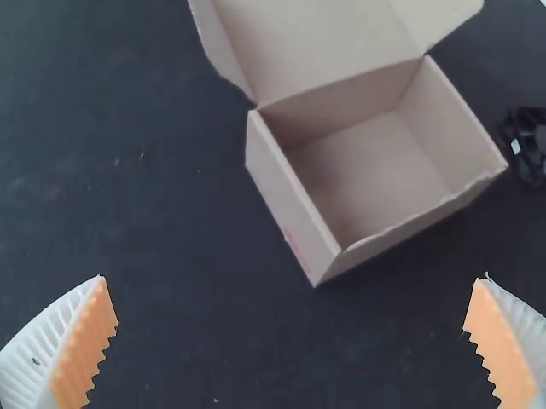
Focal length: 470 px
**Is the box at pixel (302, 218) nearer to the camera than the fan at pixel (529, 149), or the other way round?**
the box

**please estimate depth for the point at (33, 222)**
about 37.5 centimeters

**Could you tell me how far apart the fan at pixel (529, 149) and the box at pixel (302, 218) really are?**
about 29.9 centimeters

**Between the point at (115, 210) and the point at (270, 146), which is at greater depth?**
the point at (115, 210)

